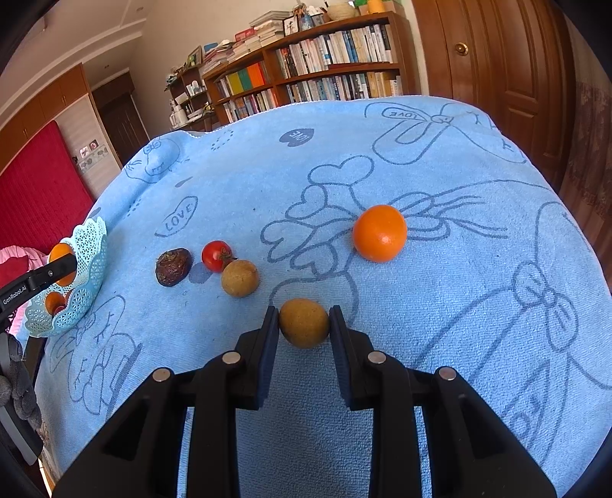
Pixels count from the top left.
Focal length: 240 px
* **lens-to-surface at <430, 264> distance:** 0.146 m
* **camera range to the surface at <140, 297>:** 0.198 m
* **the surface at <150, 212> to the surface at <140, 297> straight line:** 0.186 m
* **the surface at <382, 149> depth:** 0.263 m
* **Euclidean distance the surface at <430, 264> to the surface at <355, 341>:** 0.093 m
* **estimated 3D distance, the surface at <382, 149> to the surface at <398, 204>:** 0.111 m
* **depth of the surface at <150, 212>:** 0.322 m
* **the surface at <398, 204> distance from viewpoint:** 0.195 m
